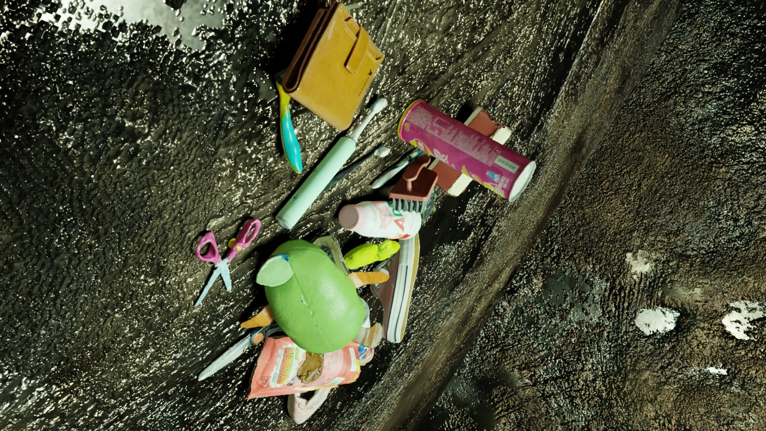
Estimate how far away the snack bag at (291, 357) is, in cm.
95.9
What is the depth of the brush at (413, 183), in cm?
93.7
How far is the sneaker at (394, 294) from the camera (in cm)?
110.4
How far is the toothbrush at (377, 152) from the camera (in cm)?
79.9
